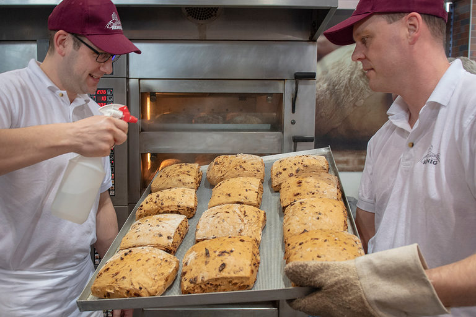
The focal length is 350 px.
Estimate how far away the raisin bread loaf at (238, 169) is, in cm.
206.8
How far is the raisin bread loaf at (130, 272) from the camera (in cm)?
122.7
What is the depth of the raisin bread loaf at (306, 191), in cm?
172.6
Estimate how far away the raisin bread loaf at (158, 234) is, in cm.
149.6
